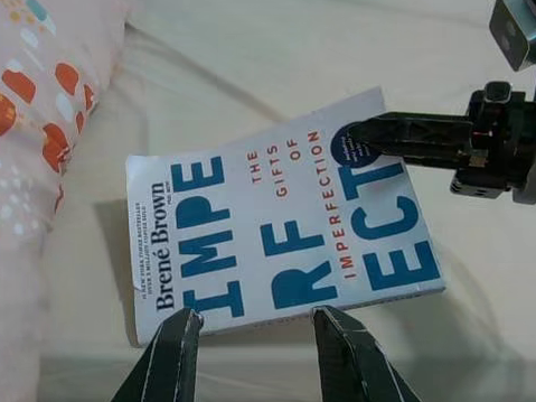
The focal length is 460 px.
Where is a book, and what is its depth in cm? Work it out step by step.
Position in the image: (283, 222)
Opposite edges: (130, 259), (412, 188)
Apparent size = √((412 - 130)² + (259 - 188)²) = 291 px
Actual size ≈ 19.5 cm
Distance from the camera = focal length × actual size / apparent size = 460 × 19.5 / 291 = 30.8 cm
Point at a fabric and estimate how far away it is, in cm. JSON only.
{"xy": [232, 55], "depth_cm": 66.1}
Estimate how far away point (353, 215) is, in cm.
30.4
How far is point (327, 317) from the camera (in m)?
0.100
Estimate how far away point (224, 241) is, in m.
0.323
